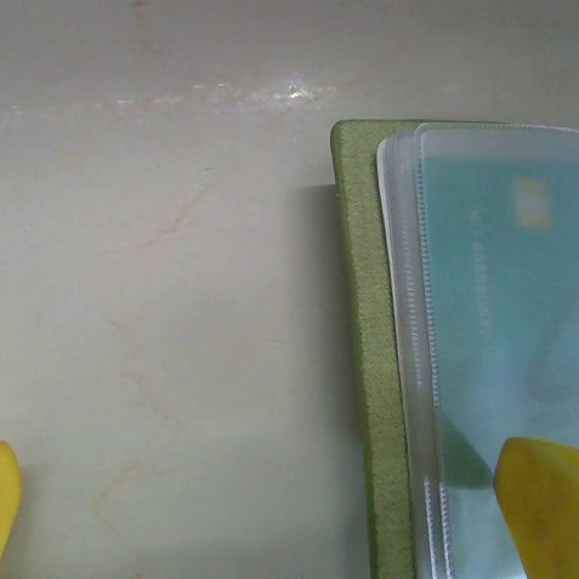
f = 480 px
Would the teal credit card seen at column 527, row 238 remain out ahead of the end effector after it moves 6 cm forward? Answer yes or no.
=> no
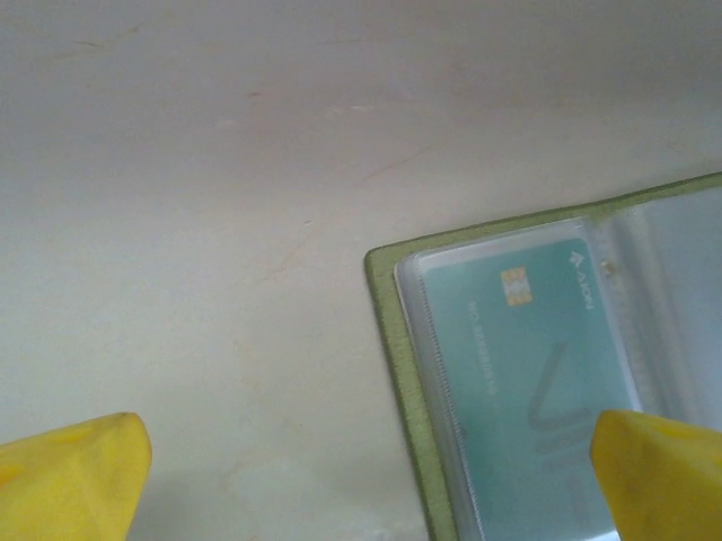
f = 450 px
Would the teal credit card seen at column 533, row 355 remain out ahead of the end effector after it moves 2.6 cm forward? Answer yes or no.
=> yes
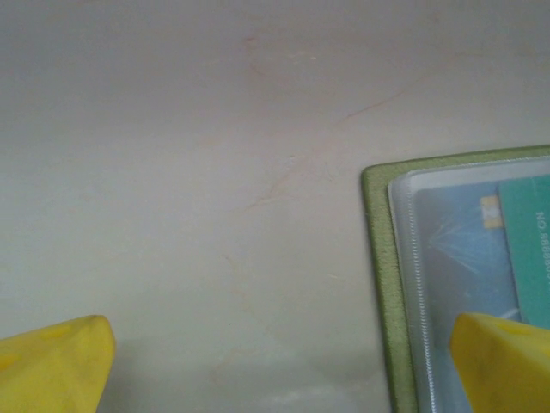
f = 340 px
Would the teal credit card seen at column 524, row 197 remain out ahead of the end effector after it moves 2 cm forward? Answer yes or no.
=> yes
